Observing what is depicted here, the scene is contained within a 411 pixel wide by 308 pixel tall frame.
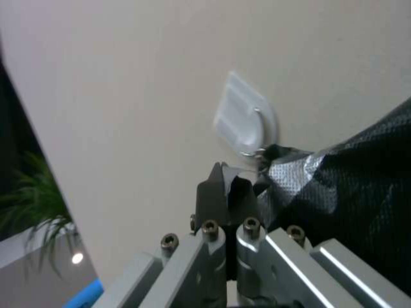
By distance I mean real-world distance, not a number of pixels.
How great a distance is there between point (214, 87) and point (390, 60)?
0.343ft

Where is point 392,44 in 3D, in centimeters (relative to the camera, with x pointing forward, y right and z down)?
(9.3, 8.4, -3.8)

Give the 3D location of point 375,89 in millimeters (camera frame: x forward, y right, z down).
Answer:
(100, 83, -24)

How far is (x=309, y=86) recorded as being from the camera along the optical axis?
119 mm

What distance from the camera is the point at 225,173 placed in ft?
0.411

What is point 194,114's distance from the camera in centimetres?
18.8

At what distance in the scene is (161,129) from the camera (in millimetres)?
232

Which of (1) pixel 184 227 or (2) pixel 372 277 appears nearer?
(2) pixel 372 277

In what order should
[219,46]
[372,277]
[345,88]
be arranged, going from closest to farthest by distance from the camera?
[372,277]
[345,88]
[219,46]

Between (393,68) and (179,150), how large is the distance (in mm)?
167

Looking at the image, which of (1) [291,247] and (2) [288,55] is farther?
(2) [288,55]

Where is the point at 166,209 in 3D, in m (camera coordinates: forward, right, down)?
(0.257, -0.048, 0.049)

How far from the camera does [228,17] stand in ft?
0.470

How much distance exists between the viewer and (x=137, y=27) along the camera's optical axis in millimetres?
229

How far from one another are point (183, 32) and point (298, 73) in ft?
0.340

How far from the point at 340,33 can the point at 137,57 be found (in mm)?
205

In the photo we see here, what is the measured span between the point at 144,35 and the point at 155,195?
0.144 metres

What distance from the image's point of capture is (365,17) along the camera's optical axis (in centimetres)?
9.7

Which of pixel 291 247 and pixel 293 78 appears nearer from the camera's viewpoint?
pixel 291 247

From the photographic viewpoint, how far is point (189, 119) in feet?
0.635

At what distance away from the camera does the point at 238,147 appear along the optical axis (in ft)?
0.513

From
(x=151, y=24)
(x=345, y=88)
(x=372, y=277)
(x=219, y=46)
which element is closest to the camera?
(x=372, y=277)
